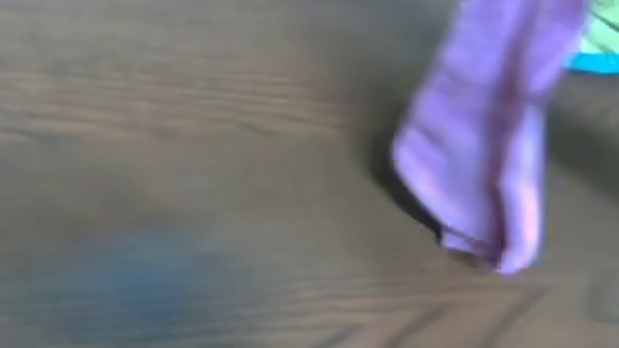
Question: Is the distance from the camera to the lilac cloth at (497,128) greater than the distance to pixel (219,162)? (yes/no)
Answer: no

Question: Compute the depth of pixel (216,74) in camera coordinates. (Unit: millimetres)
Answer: 501 millimetres

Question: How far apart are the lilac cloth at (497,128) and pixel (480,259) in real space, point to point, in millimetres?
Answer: 152 millimetres

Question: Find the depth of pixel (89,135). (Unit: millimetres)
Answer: 414 millimetres

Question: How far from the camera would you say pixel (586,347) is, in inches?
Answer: 18.2 inches

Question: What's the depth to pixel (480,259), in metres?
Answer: 0.476 metres

